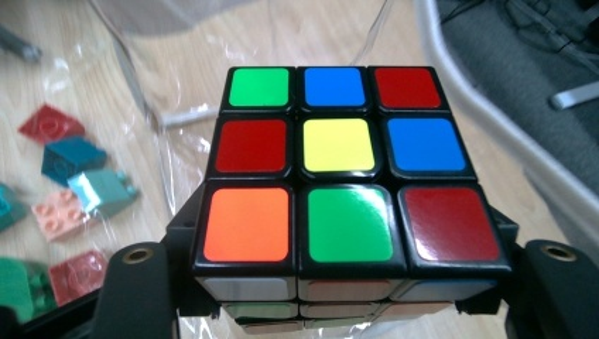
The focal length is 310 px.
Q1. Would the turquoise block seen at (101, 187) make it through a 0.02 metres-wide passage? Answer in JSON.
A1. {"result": false}

